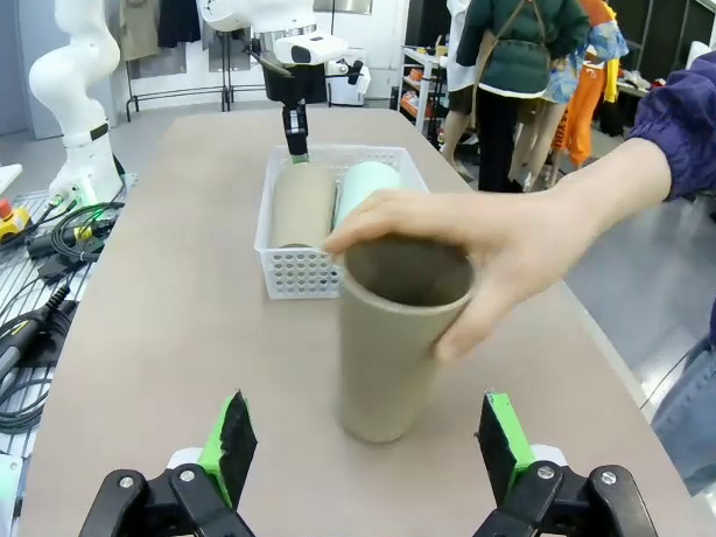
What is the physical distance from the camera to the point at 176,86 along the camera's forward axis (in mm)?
3683

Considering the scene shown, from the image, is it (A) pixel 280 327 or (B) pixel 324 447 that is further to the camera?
(A) pixel 280 327

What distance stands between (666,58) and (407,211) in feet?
20.630

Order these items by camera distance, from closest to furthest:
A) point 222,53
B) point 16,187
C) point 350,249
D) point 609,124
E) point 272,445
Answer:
point 350,249 → point 272,445 → point 16,187 → point 222,53 → point 609,124

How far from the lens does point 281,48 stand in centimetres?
48.3

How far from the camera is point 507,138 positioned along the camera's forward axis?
6.457ft

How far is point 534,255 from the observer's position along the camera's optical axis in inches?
8.60

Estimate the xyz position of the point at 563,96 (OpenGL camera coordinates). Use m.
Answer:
(1.083, 0.919, -1.938)

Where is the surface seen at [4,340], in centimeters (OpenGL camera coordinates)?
(-54.2, -10.4, -47.9)

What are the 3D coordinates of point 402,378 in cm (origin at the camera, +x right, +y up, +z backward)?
(2.8, -6.9, -25.9)

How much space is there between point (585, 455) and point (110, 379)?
45.4cm

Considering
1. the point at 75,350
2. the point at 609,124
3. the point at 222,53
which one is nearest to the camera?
the point at 75,350

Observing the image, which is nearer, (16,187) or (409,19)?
(16,187)

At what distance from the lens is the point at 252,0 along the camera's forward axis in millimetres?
454

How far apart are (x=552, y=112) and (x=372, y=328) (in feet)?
7.341

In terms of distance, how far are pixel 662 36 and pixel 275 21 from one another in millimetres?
6003

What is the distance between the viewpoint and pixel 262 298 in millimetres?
465

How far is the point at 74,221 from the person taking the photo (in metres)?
0.770

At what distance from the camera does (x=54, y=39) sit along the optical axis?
3.016 meters

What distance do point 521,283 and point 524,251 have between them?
0.017 m

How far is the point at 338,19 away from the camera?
3.594 metres

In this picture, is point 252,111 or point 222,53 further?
point 222,53

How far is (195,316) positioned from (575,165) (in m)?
2.881
